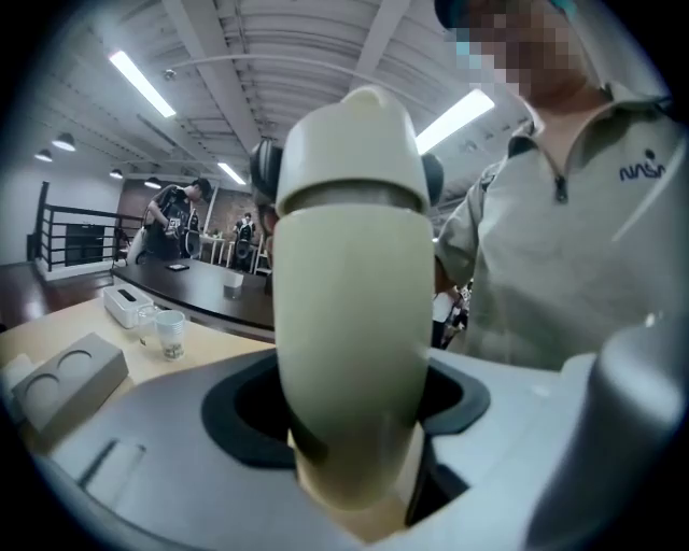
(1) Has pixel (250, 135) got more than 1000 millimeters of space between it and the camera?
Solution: yes
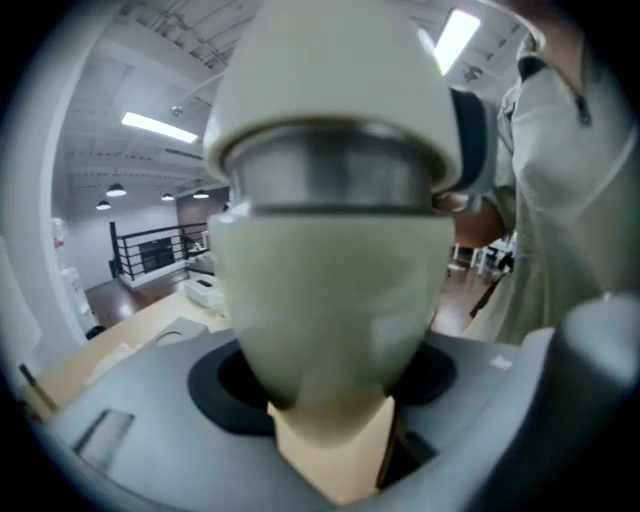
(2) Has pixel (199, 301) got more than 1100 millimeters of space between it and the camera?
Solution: no
